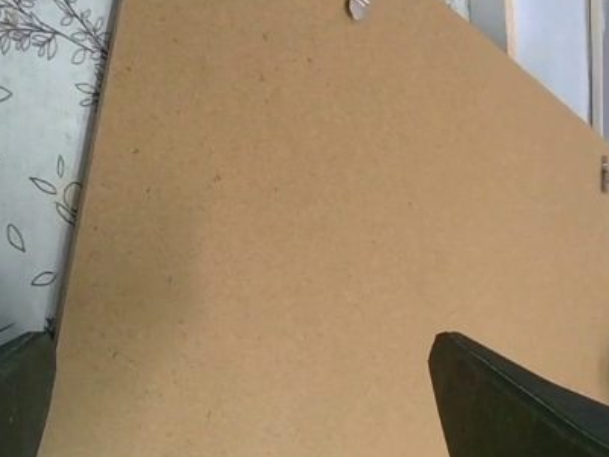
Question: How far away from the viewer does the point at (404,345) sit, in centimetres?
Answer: 26.5 cm

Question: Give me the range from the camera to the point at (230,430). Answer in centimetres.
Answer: 18.8 cm

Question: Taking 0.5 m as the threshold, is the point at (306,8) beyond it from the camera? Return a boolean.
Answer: false

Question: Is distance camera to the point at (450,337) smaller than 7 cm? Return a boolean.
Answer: false

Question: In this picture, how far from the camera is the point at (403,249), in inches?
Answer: 10.4 in

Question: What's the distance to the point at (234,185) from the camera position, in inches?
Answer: 7.6 in

